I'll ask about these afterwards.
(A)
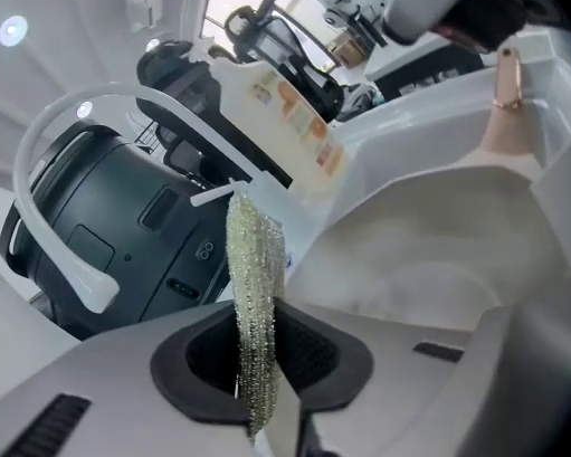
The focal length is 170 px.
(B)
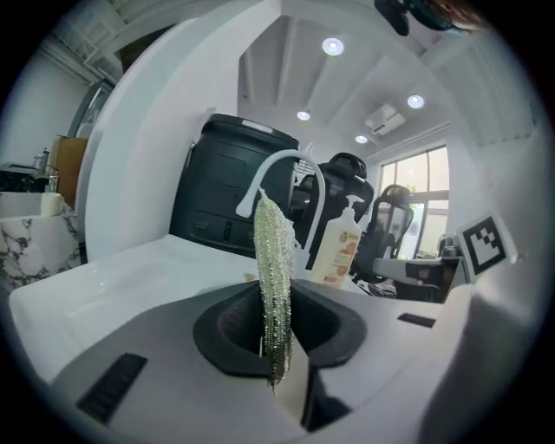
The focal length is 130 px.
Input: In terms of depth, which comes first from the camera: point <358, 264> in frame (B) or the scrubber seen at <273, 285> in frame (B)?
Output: the scrubber seen at <273, 285> in frame (B)
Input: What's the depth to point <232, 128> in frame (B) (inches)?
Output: 18.7in
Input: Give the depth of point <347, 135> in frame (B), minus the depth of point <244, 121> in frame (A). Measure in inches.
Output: 183.0in
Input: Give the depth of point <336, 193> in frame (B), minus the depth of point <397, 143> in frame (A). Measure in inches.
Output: 20.3in
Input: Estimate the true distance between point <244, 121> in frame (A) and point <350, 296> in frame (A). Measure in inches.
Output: 11.3in
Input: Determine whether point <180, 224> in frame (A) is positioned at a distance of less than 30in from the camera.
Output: yes
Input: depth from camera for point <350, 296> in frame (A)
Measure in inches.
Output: 9.0in
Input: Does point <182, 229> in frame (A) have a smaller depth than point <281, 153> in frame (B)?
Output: no
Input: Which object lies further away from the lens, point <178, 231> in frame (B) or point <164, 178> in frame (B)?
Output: point <178, 231> in frame (B)
